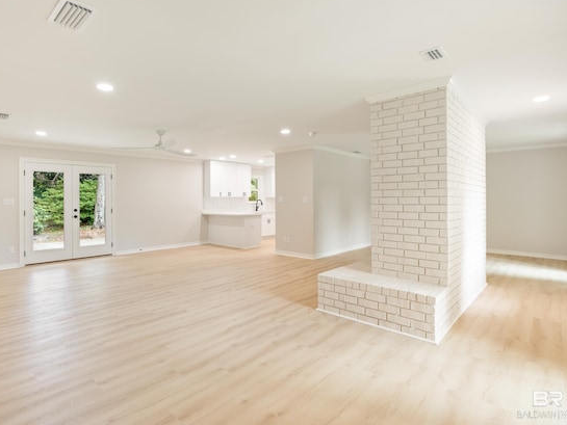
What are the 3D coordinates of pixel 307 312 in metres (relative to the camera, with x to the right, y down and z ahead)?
(0.26, 1.14, 3.56)

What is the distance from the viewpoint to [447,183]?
3113 mm

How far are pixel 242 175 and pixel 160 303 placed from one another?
6282 millimetres

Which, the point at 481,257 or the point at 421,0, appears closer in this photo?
the point at 421,0

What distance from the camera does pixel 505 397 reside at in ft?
6.86

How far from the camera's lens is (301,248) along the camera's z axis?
7032 mm

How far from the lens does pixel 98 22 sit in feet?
6.57

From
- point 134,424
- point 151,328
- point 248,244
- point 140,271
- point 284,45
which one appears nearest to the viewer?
point 134,424

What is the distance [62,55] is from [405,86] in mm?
3128

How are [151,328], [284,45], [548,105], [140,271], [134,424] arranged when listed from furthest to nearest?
[140,271] > [548,105] > [151,328] > [284,45] > [134,424]

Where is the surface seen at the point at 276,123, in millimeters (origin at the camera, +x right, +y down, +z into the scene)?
(-121, -1357, 4767)

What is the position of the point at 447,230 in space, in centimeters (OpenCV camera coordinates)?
(158, 17, 311)

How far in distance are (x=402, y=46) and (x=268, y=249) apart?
6164 mm

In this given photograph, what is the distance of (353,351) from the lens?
2664mm

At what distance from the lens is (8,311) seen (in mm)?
3504

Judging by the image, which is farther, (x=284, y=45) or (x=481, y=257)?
(x=481, y=257)

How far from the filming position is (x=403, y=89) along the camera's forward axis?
332cm

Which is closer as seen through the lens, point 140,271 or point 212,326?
point 212,326

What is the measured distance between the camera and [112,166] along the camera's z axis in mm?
7148

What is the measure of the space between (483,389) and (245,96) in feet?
11.0

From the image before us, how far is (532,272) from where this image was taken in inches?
219

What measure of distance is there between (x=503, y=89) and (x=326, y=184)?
403cm

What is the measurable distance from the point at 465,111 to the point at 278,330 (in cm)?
321
